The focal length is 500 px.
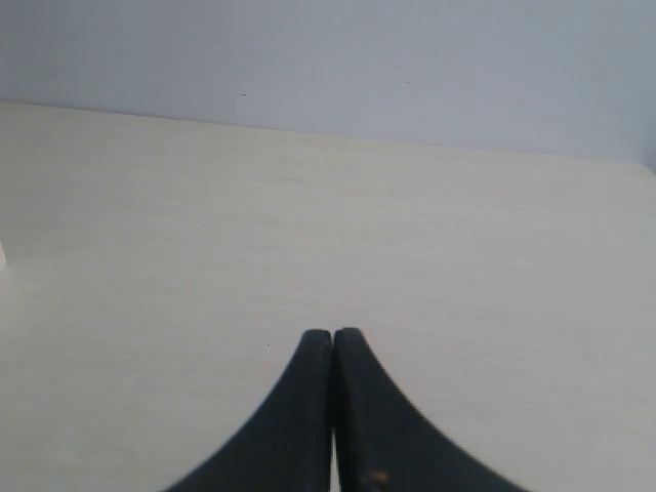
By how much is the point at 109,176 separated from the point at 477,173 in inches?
16.83

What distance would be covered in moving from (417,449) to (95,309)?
1.180ft

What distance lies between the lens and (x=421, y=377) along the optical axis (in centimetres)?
34.9

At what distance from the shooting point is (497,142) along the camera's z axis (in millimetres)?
682

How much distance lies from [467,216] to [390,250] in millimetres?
117

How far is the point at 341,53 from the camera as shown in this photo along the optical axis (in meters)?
0.636

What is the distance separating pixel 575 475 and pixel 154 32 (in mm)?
632

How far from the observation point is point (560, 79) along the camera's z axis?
0.632 m

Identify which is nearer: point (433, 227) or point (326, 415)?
point (326, 415)

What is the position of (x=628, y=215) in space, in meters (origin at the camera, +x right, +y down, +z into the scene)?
(0.338, -0.013, 0.570)

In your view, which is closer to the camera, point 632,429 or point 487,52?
point 632,429

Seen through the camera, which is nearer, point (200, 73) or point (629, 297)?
point (629, 297)

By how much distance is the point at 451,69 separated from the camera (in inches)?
25.02

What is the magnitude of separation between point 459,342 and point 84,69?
58.5 centimetres

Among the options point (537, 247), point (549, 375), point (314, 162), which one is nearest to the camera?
point (549, 375)

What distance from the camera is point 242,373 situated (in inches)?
13.33

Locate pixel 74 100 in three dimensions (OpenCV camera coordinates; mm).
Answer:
(-341, -171, 690)

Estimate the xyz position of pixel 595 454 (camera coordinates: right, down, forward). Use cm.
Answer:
(16.4, 13.9, 31.1)

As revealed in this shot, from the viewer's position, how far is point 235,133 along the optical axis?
66.4 cm

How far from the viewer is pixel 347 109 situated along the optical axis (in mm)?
672

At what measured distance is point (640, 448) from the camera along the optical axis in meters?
0.318

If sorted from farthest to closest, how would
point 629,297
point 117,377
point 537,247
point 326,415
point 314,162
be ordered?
point 314,162 → point 537,247 → point 629,297 → point 117,377 → point 326,415

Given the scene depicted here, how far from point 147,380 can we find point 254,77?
445 mm
